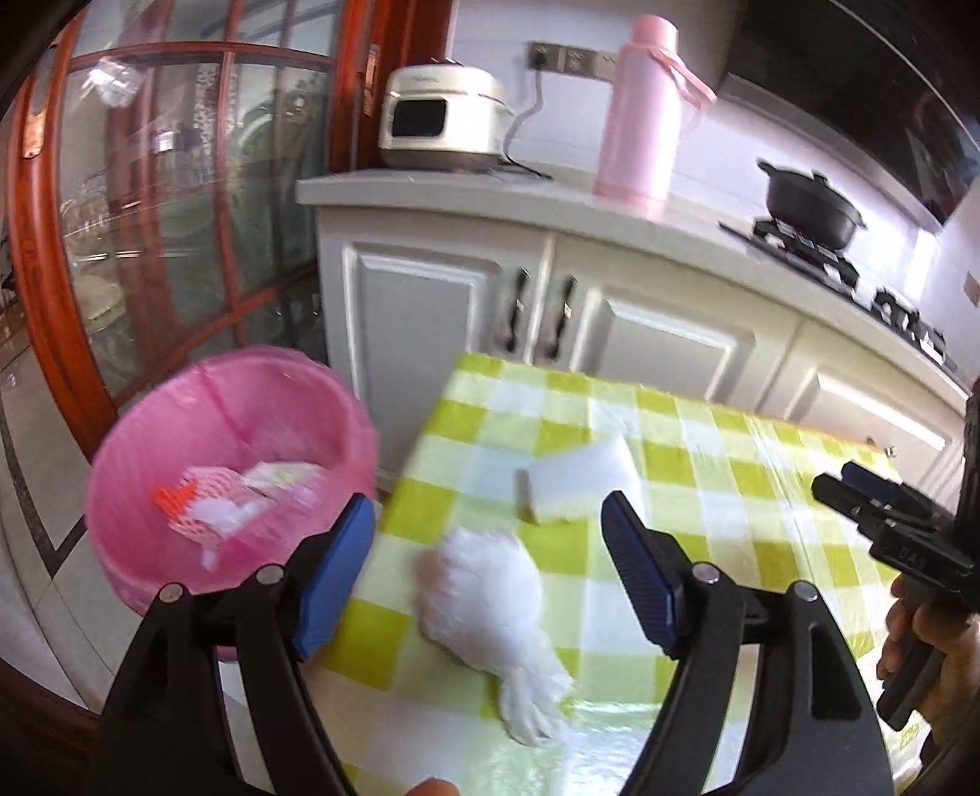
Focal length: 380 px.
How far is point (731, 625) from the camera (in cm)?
5.4
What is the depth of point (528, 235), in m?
0.45
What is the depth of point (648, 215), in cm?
43.8
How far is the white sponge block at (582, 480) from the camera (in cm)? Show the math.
Physical size ≈ 8.6 cm
Edges: (527, 492), (637, 470)
Apparent size = √((637 - 527)² + (492 - 470)²) = 112 px
Depth = focal length · physical size / apparent size = 380 · 8.6 / 112 = 29.2 cm
